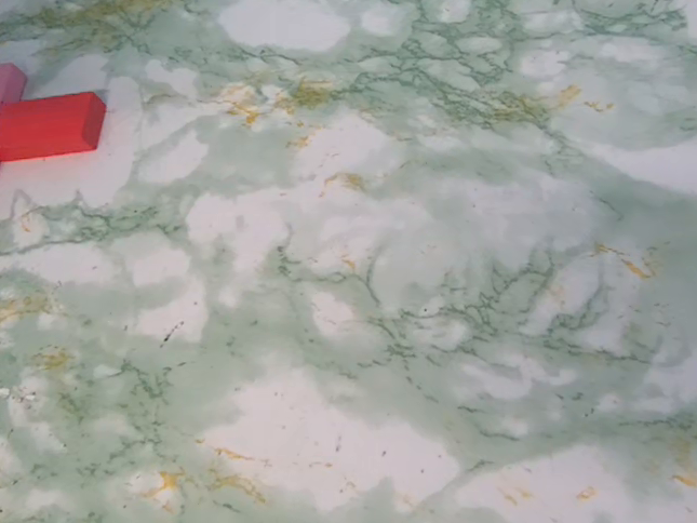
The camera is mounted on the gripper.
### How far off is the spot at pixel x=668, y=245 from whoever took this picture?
~12.3 inches

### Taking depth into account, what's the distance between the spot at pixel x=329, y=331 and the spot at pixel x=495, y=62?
~6.1 inches

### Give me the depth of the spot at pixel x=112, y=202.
~15.7 inches

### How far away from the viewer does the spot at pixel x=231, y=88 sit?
~16.0 inches

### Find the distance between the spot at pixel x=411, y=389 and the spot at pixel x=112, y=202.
~7.5 inches

